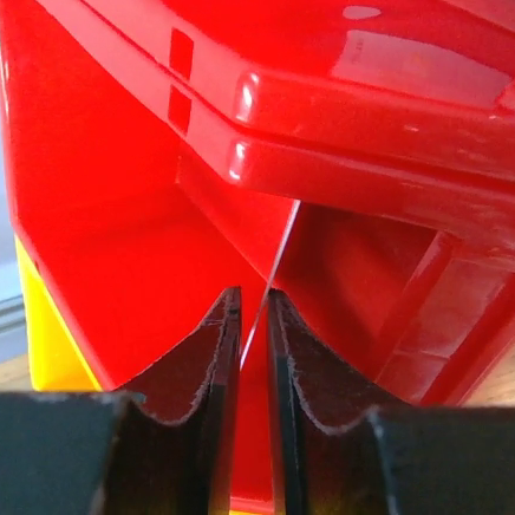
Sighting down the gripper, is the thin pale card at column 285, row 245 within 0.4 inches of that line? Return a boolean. false
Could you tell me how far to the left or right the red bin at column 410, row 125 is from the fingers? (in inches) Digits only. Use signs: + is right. 0.9
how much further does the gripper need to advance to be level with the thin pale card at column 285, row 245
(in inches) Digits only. 1.4
